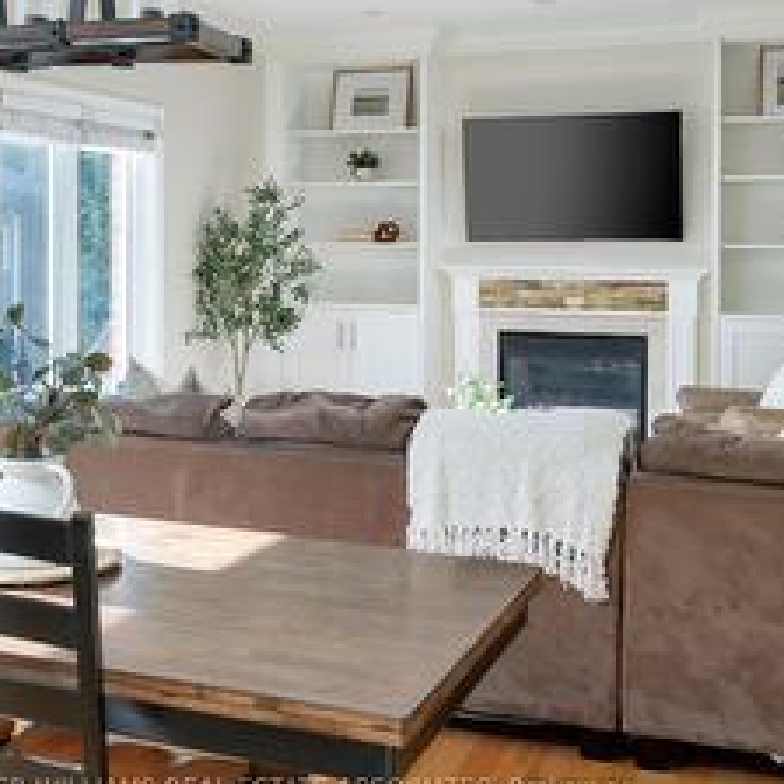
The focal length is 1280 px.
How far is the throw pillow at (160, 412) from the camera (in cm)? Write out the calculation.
Edge pixels: (108, 408), (227, 408)
Physical size ≈ 36.7 cm
Size in the image = 227 - 108 = 119 px
Depth = focal length * physical size / size in the image = 1280 * 36.7 / 119 = 394.8 cm
